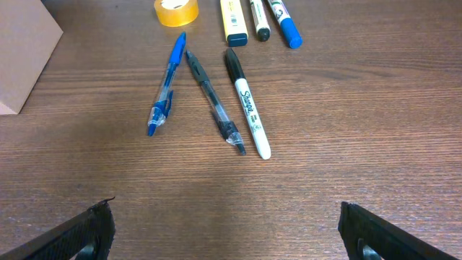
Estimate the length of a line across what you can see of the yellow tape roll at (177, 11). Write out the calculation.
True size ≈ 5.2 cm
Edges: (157, 13), (198, 13)
Size in pixels = 198 - 157 = 41 px
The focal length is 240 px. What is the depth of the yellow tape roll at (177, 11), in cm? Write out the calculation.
Depth = focal length × true size / size in pixels = 240 × 5.2 / 41 = 30.4 cm
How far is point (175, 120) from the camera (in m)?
0.23
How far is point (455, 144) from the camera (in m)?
0.20
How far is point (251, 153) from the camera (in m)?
0.20
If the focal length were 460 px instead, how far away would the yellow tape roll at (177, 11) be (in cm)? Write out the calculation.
Depth = focal length × true size / size in pixels = 460 × 5.2 / 41 = 58.3 cm
